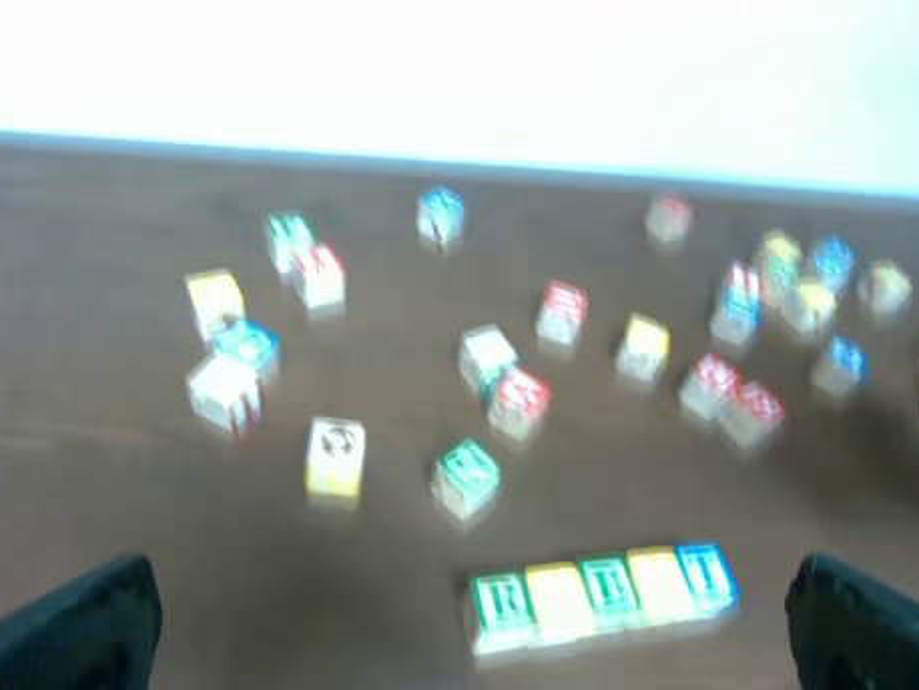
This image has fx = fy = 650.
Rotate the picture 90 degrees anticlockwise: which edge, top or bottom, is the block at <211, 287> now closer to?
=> Bottom
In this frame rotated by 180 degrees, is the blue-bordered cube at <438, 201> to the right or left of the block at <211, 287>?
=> Left
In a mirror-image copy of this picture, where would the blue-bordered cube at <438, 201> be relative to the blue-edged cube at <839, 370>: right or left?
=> Right
